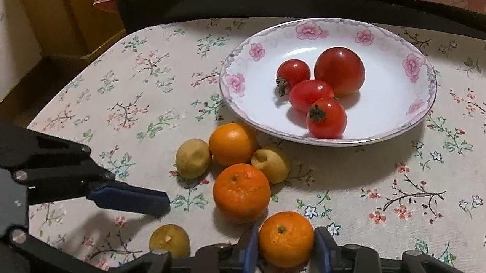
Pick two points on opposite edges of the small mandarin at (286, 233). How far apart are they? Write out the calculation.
True span ~ 3.2 cm
Edges: (286, 211), (286, 268)
Span in pixels = 268 - 211 = 57 px
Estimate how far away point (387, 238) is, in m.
0.167
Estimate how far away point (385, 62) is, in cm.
25.5
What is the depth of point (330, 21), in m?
0.276
